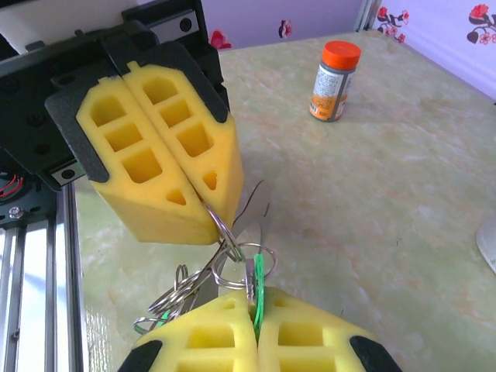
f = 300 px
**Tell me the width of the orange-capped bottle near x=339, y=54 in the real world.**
It measures about 4.8 centimeters.

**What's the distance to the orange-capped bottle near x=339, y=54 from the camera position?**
It's 40.4 centimeters away.

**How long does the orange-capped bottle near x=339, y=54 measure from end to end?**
Somewhere around 11.6 centimeters.

